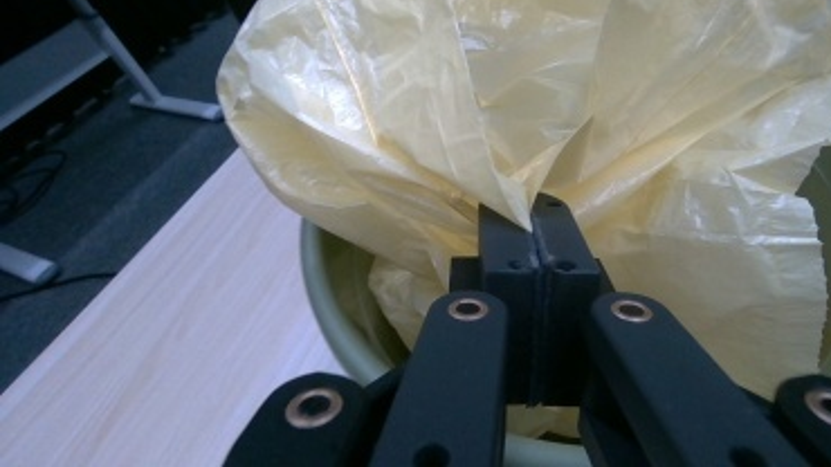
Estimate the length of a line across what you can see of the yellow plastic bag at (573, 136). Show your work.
True size ≈ 15.7 cm
Edges: (218, 94), (814, 165)
Apparent size = sqrt((814 - 218)^2 + (165 - 94)^2) = 600 px
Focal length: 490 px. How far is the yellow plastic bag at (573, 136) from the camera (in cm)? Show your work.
Distance = focal length * true size / apparent size = 490 * 15.7 / 600 = 12.8 cm
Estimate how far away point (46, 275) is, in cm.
141.5
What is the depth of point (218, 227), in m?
0.475
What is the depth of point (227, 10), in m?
2.514
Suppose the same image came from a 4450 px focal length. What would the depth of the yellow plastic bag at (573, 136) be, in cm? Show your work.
Distance = focal length * true size / apparent size = 4450 * 15.7 / 600 = 116.4 cm
